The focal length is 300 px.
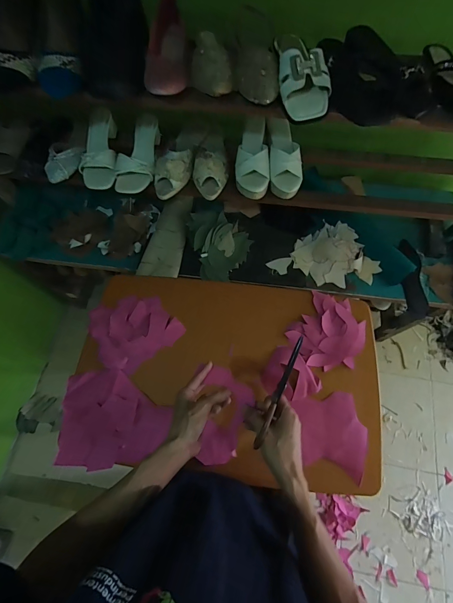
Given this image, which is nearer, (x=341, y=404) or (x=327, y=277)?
(x=341, y=404)

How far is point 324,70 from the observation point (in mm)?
528

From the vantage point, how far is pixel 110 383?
69.6 cm

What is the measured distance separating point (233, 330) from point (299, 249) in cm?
37.1

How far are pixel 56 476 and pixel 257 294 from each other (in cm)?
120.4

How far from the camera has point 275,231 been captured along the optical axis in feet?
3.175

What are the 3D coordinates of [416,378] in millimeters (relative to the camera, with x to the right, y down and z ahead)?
(878, 356, 1375)

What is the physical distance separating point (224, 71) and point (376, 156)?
0.523 metres

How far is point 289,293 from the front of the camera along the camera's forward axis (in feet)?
2.678

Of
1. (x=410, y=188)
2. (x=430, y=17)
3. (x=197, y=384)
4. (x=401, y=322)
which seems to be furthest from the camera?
(x=401, y=322)

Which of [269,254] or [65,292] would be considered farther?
[65,292]

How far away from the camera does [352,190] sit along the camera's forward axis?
1.066 m

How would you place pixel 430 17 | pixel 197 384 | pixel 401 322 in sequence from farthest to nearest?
pixel 401 322 > pixel 430 17 > pixel 197 384

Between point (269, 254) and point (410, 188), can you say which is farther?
point (410, 188)

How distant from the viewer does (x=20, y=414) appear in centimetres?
131.1

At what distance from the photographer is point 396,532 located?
1.170 m

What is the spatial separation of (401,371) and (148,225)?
4.219 feet

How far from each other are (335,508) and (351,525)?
0.081 meters

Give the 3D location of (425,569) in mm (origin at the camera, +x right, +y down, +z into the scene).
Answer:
(749, 1012, 1121)

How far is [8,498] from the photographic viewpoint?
4.006 feet

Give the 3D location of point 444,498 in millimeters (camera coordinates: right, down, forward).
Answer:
(882, 799, 1205)

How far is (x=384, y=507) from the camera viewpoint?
1.202 meters

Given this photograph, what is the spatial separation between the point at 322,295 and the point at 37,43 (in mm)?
787
